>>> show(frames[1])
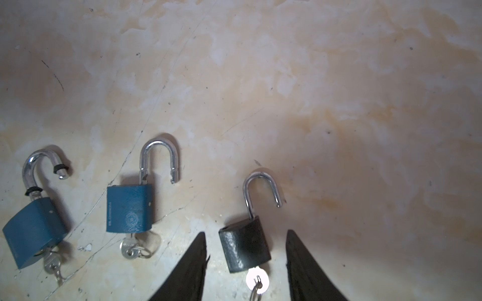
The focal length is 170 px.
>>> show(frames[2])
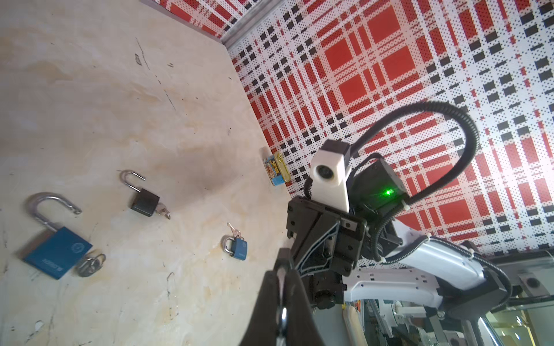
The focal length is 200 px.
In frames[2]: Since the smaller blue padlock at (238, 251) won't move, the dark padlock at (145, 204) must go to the right in the image to meet it.
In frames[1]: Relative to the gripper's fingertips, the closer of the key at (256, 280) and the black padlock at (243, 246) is the black padlock.
